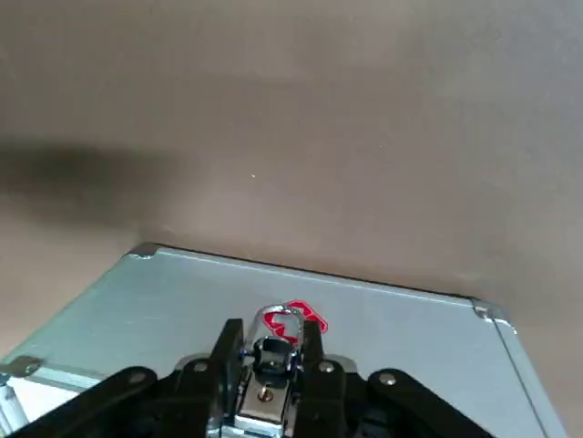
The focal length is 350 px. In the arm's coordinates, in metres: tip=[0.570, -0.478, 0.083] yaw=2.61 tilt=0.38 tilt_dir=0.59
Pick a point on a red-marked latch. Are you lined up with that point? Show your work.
Red-marked latch: at (271, 319)
Where the gripper would land: (274, 338)
Gap right in the picture ≈ -0.008 m
Gap up in the picture ≈ -0.015 m, after correcting for the viewing angle (in raw pixels, the point is above the landing spot)
Picture right, in the arm's axes = (cos(yaw), sin(yaw)) = (cos(2.61), sin(2.61)) = (-0.862, 0.507)
Picture up, in the arm's axes = (-sin(yaw), cos(yaw)) = (-0.507, -0.862)
Move = gap right · picture right + gap up · picture up = -0.008 · (-0.862, 0.507) + (-0.015) · (-0.507, -0.862) = (0.015, 0.009) m
Target = tip + move = (0.570, -0.478) + (0.015, 0.009) = (0.585, -0.469) m
Length of the move = √(0.015² + 0.009²) = 0.017 m
Lined up (within 0.02 m)? 0.017 < 0.02, so yes
